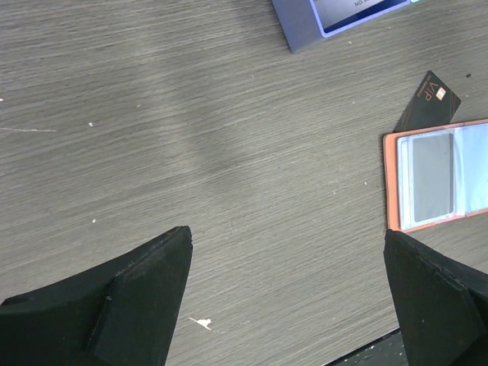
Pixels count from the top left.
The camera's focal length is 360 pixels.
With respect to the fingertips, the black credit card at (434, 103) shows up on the right side of the frame.
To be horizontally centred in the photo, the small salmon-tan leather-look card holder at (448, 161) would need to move left.
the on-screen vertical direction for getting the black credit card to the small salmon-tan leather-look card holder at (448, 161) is down
